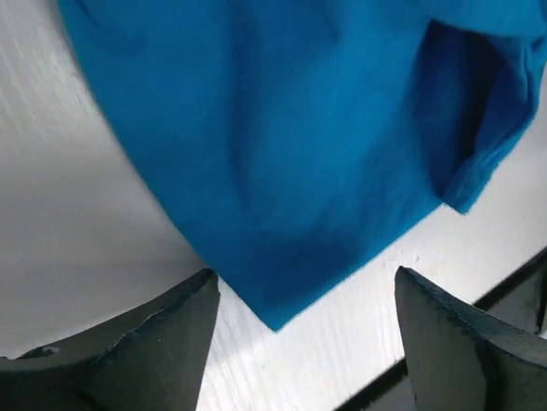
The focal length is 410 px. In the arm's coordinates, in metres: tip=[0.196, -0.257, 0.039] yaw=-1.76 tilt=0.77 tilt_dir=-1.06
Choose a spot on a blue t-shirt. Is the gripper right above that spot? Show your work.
Blue t-shirt: pixel (302, 140)
Going straight down, the gripper lands at: (272, 261)
Error right in the image: about 0.012 m
Error up in the image: about 0.047 m
Image right, in the arm's axes = (cos(yaw), sin(yaw)) = (cos(-1.76), sin(-1.76)) = (-0.188, -0.982)
Image up, in the arm's axes = (-sin(yaw), cos(yaw)) = (0.982, -0.188)
Move = error right * image right + error up * image up = 0.012 * (-0.188, -0.982) + 0.047 * (0.982, -0.188) = (0.044, -0.021) m
New position = tip + move = (0.196, -0.257) + (0.044, -0.021) = (0.240, -0.278) m
Distance to move = sqrt(0.044^2 + (-0.021)^2) = 0.049 m
Lined up (within 0.02 m)? 0.049 >= 0.02, so no
